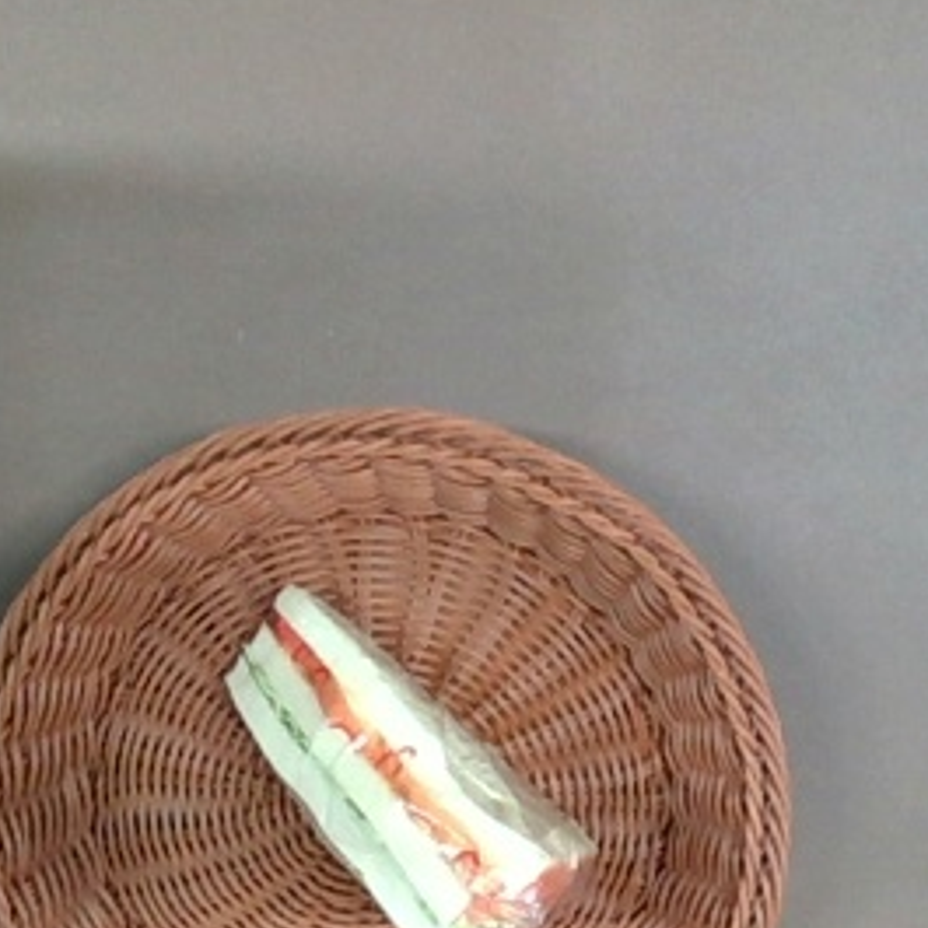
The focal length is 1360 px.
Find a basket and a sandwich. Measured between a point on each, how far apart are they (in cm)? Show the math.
Basket: at (54, 838), depth ≈ 50.5 cm
Sandwich: at (400, 789), depth ≈ 43.1 cm
Difference across the image ≈ 13.6 cm
Depth difference = 50.5 - 43.1 = 7.4 cm
Straight-line distance = sqrt(difference across the image^2 + depth difference^2) = sqrt(13.6^2 + 7.4^2) = 15.5 cm
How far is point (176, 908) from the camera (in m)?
0.523
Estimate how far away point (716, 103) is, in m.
0.494
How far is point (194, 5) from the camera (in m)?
0.487
